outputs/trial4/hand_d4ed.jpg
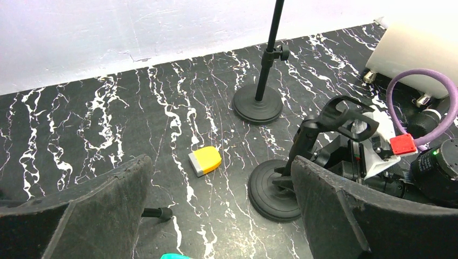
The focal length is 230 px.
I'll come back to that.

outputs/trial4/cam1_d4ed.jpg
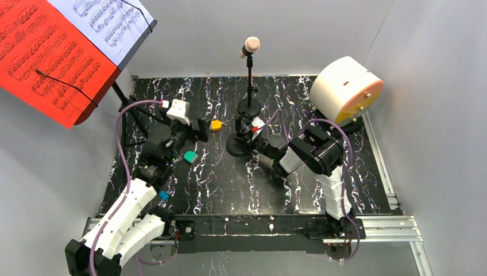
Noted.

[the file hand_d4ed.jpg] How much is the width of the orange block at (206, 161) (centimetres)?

5 centimeters

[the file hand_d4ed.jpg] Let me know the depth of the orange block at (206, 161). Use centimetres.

42 centimeters

